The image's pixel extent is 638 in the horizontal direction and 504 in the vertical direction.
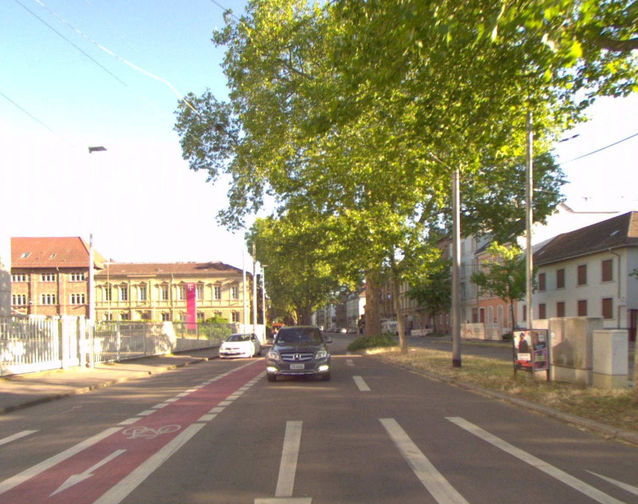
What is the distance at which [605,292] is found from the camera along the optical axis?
1450 inches

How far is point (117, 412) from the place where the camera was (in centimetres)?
788

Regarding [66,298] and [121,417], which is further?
[66,298]

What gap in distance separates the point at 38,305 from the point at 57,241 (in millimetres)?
11988

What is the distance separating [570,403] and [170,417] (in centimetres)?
745

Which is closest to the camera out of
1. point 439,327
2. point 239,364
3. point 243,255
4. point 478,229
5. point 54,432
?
point 54,432

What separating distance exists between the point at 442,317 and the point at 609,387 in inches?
2569

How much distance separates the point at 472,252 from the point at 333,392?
2199 inches

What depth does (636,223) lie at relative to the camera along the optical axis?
129ft

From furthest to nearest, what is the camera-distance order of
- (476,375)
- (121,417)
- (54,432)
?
(476,375), (121,417), (54,432)

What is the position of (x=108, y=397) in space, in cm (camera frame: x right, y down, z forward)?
(-557, 377, 978)

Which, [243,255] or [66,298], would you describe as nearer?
[243,255]

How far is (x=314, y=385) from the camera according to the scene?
1118cm

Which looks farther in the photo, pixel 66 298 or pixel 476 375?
pixel 66 298

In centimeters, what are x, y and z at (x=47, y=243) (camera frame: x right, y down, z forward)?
(-4595, -135, 6702)

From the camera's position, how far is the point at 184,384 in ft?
39.5

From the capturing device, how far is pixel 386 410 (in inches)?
301

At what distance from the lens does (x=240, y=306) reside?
62.8 metres

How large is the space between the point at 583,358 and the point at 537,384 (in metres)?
1.71

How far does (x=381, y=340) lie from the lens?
25.5 meters

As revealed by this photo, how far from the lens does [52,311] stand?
59936mm

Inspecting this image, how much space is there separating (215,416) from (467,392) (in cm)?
578

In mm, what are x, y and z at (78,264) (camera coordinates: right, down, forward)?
(-37558, 1983, 61369)
